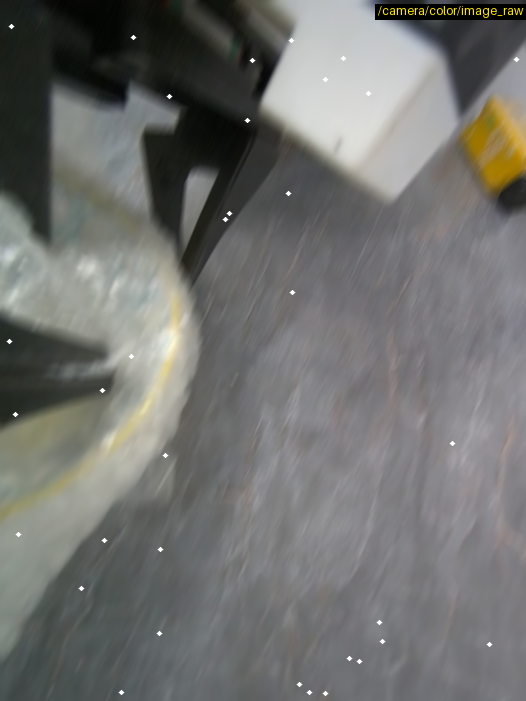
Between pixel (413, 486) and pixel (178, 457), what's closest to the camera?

Pixel (178, 457) is nearer.

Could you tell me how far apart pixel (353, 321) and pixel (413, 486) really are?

Looks like 4.3 inches.

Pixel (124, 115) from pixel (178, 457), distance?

Around 9.0 inches.

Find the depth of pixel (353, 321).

Looks like 7.9 inches.

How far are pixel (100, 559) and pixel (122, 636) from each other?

Close to 1.1 inches.

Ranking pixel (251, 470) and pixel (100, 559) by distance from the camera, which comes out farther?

Pixel (251, 470) lies farther out.

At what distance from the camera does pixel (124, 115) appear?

Roughly 8.3 inches.

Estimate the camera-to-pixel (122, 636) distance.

Pixel (122, 636) sits about 4.2 inches away.

